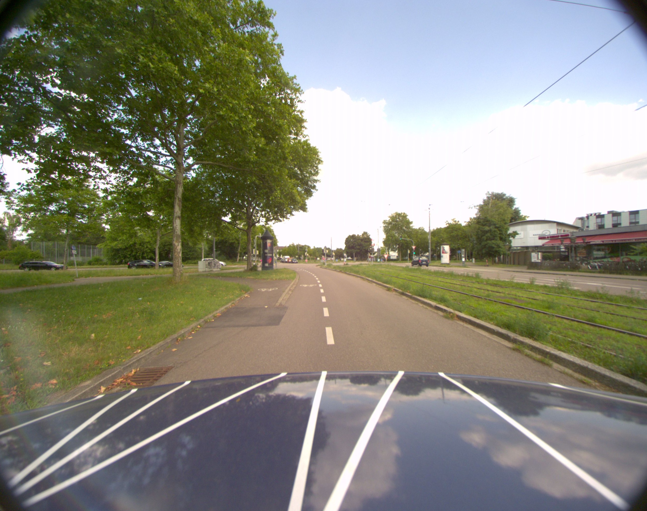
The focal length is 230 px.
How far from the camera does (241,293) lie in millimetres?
9438

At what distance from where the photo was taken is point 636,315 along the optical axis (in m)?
6.14

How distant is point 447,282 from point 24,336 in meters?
16.7

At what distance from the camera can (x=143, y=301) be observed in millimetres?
7658

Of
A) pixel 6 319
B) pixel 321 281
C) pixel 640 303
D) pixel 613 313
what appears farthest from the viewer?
pixel 321 281

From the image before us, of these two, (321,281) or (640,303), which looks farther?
(321,281)

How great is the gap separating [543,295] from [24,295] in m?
21.6

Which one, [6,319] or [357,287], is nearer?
[6,319]

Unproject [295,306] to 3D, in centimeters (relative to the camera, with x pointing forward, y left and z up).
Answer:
(784, 99, -167)

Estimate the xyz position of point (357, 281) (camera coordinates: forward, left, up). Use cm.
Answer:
(1450, -206, -152)

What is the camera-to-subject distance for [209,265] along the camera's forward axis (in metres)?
29.7

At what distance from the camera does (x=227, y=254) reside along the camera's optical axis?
6624 cm

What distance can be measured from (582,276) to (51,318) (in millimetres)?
30803

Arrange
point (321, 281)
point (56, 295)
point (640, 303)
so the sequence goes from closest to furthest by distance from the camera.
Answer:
point (640, 303) < point (56, 295) < point (321, 281)

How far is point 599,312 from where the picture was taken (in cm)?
640

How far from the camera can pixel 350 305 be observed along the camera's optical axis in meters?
7.71

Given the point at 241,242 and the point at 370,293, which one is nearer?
the point at 370,293

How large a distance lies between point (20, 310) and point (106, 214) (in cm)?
2659

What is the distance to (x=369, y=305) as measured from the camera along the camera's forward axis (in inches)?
303

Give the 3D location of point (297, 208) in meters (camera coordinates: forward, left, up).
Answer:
(17.92, 2.14, 3.93)

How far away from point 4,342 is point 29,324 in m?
1.25

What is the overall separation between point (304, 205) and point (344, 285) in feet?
32.6

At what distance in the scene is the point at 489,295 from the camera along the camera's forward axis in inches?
368
